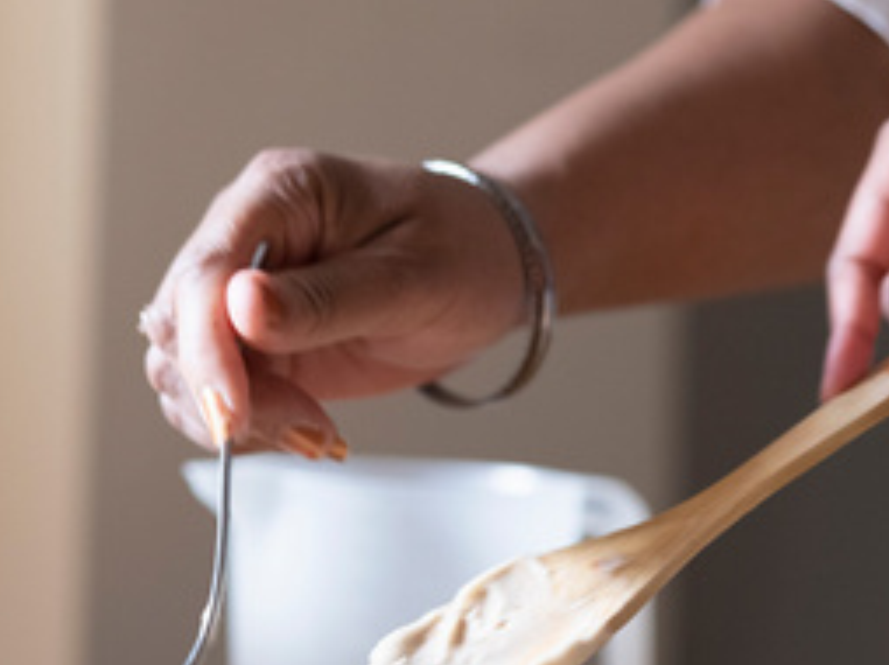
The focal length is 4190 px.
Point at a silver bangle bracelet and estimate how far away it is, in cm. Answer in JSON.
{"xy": [530, 285], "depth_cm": 139.9}
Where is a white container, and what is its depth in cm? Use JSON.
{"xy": [390, 579], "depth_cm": 141.6}
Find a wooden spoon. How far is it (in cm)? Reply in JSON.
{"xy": [652, 551], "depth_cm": 119.9}
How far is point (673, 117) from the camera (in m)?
1.441
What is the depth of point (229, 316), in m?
1.266
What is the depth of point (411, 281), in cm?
134.6
